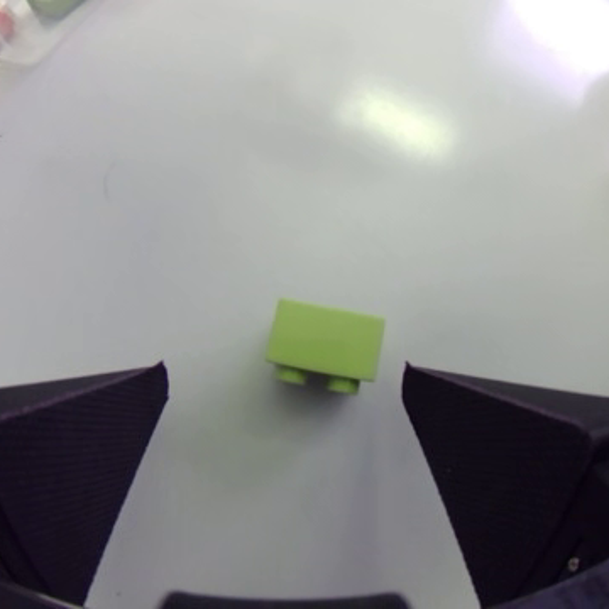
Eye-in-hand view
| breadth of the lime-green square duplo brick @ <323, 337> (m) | 0.018 |
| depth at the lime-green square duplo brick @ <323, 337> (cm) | 10.8 |
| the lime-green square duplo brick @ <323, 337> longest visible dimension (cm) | 3.1 |
